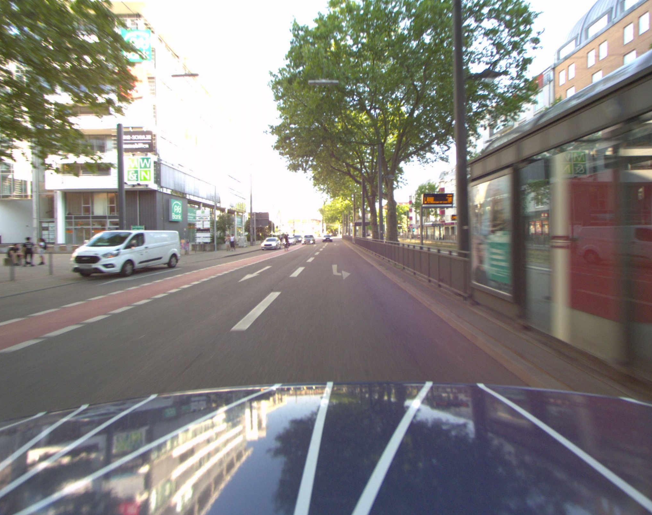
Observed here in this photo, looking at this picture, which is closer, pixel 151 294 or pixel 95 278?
pixel 151 294

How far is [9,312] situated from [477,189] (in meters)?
11.0

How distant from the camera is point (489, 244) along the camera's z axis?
4.51 m

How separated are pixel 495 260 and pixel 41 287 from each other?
14.4 metres

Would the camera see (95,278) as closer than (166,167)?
Yes

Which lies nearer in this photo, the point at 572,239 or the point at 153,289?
the point at 572,239

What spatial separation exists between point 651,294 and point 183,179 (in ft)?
137

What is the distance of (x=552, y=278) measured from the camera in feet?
10.6

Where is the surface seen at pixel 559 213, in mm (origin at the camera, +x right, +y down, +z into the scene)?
(2564, -489, 3160)

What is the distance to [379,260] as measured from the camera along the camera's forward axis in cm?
1554

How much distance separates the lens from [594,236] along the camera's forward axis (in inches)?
121

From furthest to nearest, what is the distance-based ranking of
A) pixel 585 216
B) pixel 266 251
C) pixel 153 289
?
pixel 266 251 > pixel 153 289 > pixel 585 216

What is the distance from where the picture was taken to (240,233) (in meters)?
67.1

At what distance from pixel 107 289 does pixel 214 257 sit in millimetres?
13921

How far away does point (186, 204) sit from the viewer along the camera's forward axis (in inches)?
1525

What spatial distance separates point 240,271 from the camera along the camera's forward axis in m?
14.2

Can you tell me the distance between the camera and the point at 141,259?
13.2 metres

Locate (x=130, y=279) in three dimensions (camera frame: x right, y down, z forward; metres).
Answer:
(-8.11, 0.90, 12.35)

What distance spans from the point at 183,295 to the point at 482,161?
8408mm

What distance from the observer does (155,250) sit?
1416 centimetres

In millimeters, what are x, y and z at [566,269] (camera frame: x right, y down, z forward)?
(2789, 139, 3392)

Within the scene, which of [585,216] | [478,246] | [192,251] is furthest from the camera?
[192,251]

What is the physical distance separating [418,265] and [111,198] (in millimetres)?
42853
